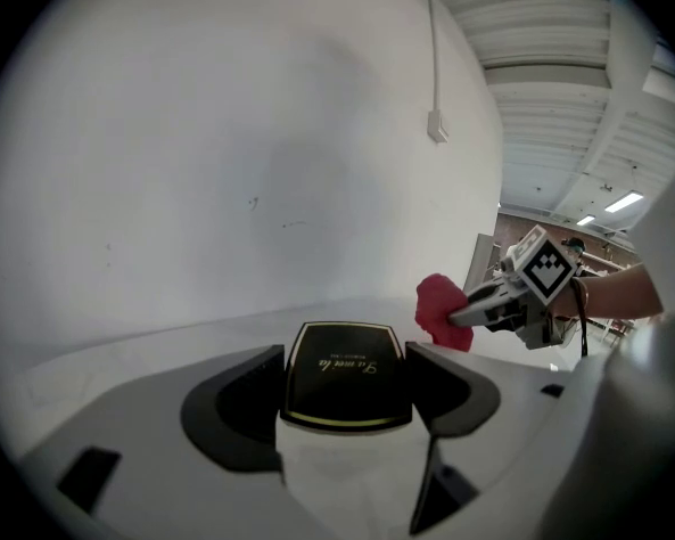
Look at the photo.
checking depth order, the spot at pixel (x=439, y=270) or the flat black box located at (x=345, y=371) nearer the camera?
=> the flat black box located at (x=345, y=371)
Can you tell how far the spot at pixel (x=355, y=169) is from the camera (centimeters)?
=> roughly 31.9 centimeters
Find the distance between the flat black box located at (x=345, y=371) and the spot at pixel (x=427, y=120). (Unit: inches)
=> roughly 25.2 inches
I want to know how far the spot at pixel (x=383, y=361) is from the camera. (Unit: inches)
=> roughly 3.6 inches
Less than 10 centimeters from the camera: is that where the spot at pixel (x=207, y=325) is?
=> no
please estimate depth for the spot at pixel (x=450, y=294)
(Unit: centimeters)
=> roughly 24.3 centimeters
